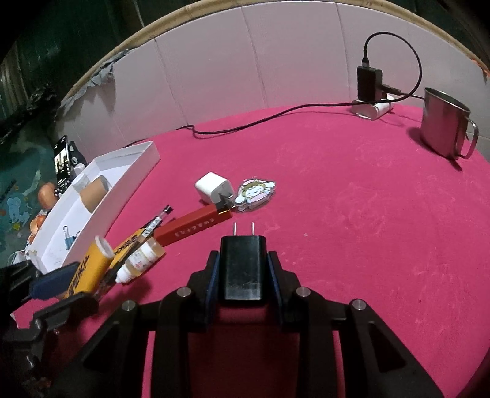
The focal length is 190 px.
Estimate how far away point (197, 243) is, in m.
0.17
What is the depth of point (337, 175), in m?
0.18
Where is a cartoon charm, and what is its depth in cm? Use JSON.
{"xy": [256, 193], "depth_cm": 17.5}
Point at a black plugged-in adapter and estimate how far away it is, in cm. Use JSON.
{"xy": [369, 83], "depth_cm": 20.9}
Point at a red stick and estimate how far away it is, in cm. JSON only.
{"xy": [193, 228], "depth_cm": 17.1}
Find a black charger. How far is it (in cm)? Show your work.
Pixel: (243, 263)
Endpoints: (219, 264), (267, 264)
Size in the image = 267 − 219 = 48 px
Actual size ≈ 2.8 cm
Depth = focal length × actual size / size in the image = 190 × 2.8 / 48 = 11.1 cm
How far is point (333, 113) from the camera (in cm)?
29.0
